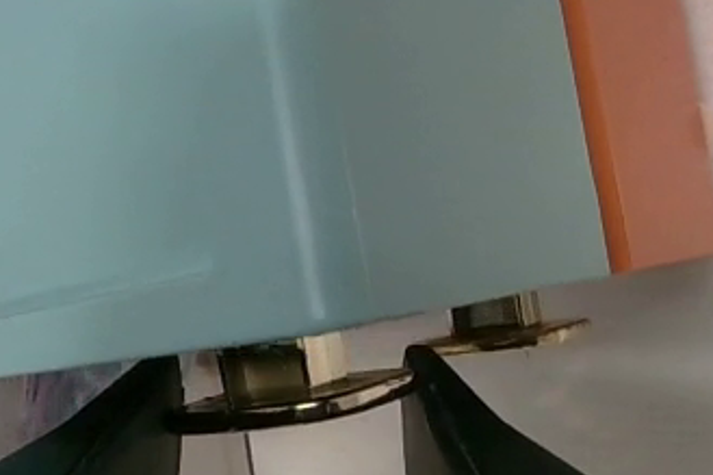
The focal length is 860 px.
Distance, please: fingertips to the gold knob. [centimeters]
2.8 centimeters
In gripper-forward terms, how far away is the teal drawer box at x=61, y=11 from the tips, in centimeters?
1.1 centimeters
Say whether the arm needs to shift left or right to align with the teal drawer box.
Left
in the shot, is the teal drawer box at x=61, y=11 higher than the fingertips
Yes
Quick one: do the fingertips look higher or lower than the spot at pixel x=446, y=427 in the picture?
Higher
